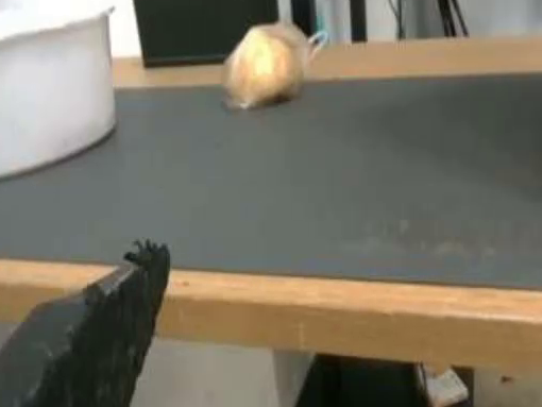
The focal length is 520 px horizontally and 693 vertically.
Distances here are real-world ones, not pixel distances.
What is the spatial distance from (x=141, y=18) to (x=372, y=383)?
34.23 inches

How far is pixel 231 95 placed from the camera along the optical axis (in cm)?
58.9

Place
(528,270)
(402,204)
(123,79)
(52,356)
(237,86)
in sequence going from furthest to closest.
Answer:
(123,79) > (237,86) > (402,204) > (528,270) > (52,356)

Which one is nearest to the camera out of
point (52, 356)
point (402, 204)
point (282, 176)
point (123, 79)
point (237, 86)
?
point (52, 356)

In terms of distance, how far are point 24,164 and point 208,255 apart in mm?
240

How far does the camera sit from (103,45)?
20.93 inches

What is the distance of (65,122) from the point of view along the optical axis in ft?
1.65

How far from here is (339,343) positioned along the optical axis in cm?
28.3

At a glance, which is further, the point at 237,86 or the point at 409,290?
the point at 237,86

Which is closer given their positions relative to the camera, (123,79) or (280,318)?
(280,318)

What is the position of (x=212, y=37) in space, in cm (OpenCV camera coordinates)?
(-8.9, -19.4, 85.6)

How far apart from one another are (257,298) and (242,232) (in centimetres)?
6.6

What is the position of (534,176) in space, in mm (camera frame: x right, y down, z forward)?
(187, -15, 349)

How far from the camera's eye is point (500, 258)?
279 millimetres

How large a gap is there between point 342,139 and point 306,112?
9.2 cm

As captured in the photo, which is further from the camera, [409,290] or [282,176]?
[282,176]

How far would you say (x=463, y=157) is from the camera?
397 millimetres

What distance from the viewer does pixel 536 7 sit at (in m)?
2.74

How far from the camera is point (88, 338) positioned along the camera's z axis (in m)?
0.10

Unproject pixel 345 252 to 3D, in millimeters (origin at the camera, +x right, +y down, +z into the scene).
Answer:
(46, 23, 314)

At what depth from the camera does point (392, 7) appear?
75.44 inches

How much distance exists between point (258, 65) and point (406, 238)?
30.1 centimetres

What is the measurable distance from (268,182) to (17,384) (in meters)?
0.34
